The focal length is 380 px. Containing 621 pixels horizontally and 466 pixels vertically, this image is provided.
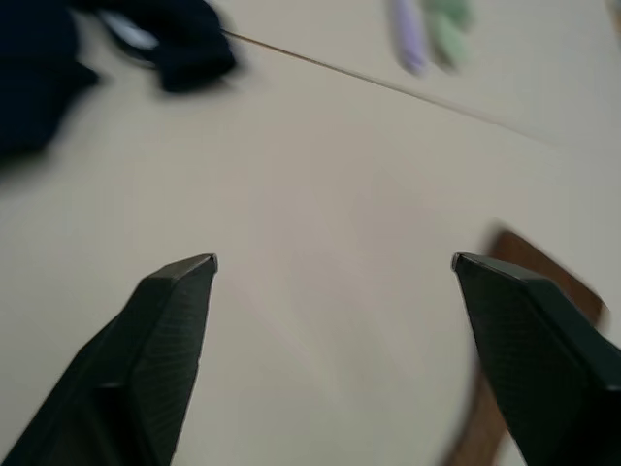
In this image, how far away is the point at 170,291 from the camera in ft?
0.236

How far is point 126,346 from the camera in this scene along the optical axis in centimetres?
6.1

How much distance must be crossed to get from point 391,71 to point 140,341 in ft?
0.968

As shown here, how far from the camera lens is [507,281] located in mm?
76

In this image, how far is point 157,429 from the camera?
0.210 ft

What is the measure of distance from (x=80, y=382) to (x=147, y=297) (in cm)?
1.7

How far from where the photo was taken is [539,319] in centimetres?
6.7

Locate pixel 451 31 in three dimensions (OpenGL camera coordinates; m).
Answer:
(0.137, 0.188, -0.355)

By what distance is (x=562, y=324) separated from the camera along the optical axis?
0.210 ft

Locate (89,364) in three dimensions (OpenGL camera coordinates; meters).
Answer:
(-0.033, -0.021, -0.059)

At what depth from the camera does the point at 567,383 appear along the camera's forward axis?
6.1 cm

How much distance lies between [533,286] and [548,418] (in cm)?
2.3

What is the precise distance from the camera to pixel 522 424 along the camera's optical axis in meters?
0.072

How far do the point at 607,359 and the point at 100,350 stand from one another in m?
0.079

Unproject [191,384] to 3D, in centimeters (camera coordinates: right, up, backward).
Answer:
(-2.5, -3.3, -8.3)

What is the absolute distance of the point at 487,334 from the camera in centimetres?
8.6
